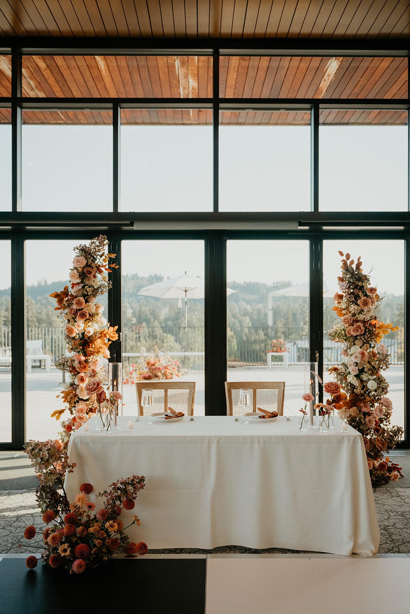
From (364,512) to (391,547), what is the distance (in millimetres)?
507

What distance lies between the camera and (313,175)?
5.03 m

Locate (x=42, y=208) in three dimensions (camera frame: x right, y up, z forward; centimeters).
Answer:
(-185, 112, 505)

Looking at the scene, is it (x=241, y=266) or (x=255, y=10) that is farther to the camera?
(x=241, y=266)

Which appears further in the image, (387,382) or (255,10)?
(387,382)

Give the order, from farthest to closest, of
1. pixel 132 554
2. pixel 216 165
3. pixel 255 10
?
pixel 216 165 → pixel 255 10 → pixel 132 554

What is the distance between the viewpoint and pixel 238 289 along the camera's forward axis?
5.24 m

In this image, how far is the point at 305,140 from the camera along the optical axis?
16.7 feet

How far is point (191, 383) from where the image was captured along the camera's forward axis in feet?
13.8

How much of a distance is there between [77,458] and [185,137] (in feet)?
12.1

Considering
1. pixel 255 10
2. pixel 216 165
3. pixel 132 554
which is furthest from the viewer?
pixel 216 165

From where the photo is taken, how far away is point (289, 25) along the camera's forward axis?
14.6ft

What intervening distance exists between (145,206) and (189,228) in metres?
0.57

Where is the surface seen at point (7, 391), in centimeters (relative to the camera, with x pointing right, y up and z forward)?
(-231, -99, 519)

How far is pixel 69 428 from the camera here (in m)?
3.63

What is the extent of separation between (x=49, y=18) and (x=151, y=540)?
474 centimetres

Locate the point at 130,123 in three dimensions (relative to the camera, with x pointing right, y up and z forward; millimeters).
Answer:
(-858, 2100, 5086)

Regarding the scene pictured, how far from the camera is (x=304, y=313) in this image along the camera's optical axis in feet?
17.1

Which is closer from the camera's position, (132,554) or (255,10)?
(132,554)

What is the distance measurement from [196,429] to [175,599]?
174 centimetres

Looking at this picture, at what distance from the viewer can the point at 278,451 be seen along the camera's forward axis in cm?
292

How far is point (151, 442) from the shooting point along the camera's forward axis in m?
2.94

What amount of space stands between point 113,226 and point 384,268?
3210 millimetres
